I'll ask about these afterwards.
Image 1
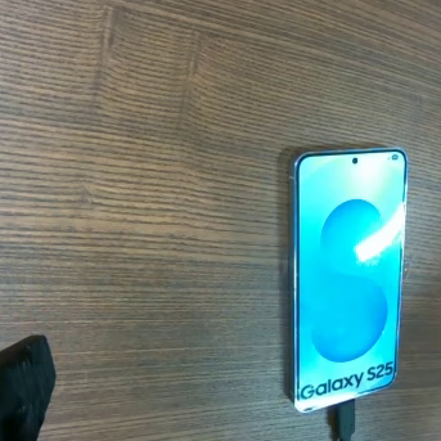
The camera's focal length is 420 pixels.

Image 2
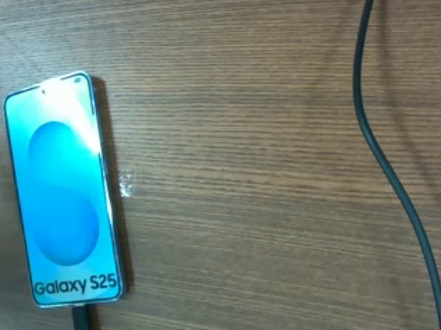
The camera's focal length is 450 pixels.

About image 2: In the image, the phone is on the left.
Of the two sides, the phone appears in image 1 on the right.
